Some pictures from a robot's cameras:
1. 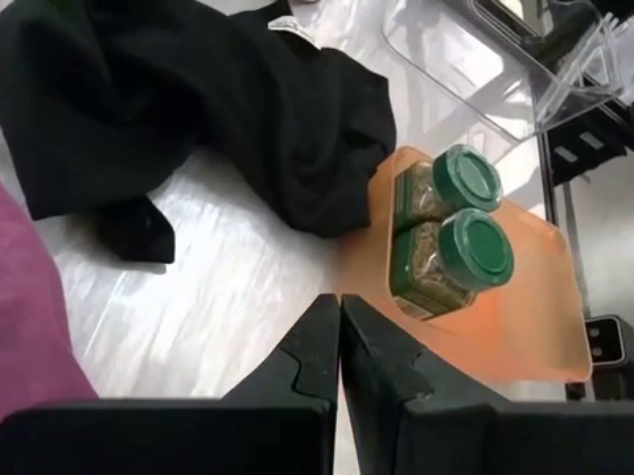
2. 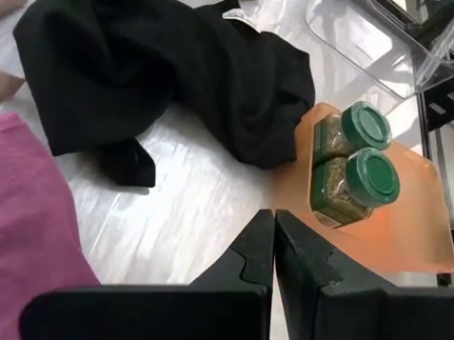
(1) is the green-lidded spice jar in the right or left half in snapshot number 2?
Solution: right
